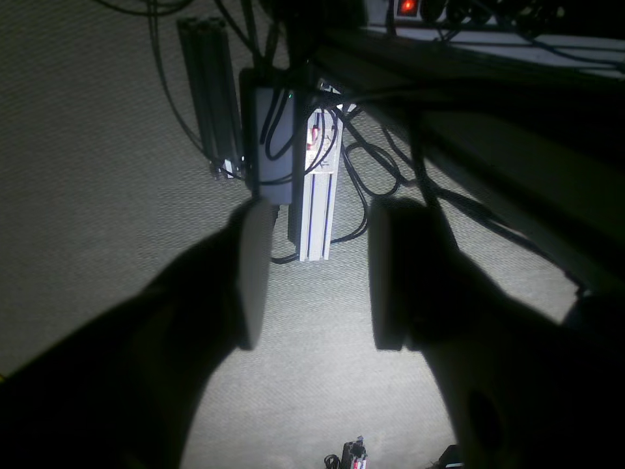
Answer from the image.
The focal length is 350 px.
Query: What's the depth of the spot at pixel (294, 441) in this frame?
Result: 1133mm
Query: How far away does the spot at pixel (55, 285) sit from the point where this was shot?
Result: 733mm
Query: please estimate depth for the spot at pixel (325, 346)
Result: 942mm
Query: What is the depth value of the spot at pixel (331, 423)?
Result: 1114mm
